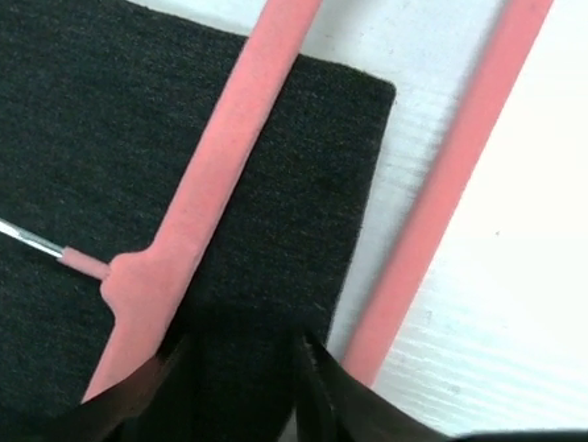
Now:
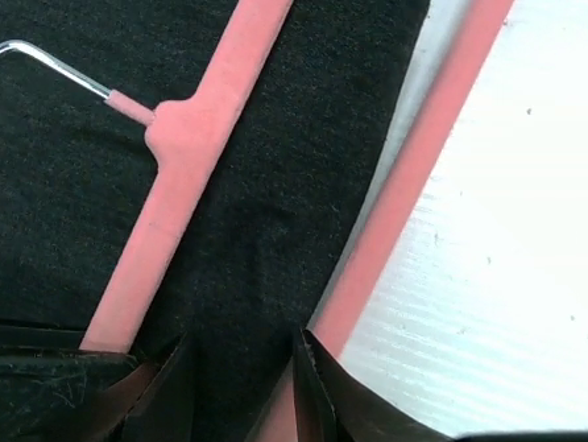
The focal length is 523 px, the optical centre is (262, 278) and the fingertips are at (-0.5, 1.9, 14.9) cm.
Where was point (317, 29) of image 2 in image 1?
[277, 133]
